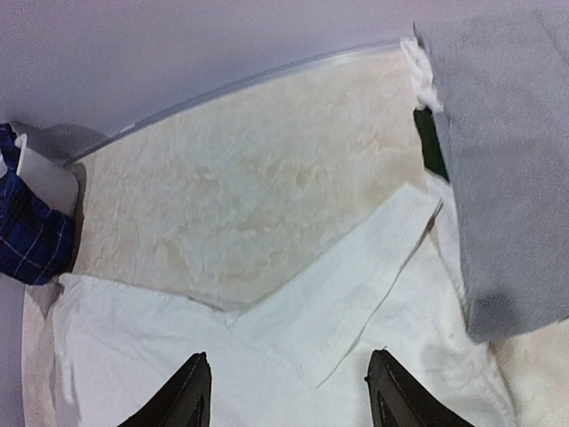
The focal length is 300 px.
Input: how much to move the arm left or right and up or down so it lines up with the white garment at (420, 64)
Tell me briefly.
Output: Shift 119 millimeters to the right and 110 millimeters up.
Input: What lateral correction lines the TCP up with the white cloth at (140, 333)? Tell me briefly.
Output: It comes to 179 millimeters to the left.
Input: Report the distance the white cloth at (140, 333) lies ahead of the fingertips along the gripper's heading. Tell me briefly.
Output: Around 171 millimeters to go.
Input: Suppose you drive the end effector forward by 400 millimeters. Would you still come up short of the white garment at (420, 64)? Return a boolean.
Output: False
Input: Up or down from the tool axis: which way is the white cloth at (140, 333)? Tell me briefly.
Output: Shift down.
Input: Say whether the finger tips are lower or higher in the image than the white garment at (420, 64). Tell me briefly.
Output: In the image, the finger tips appear lower than the white garment at (420, 64).
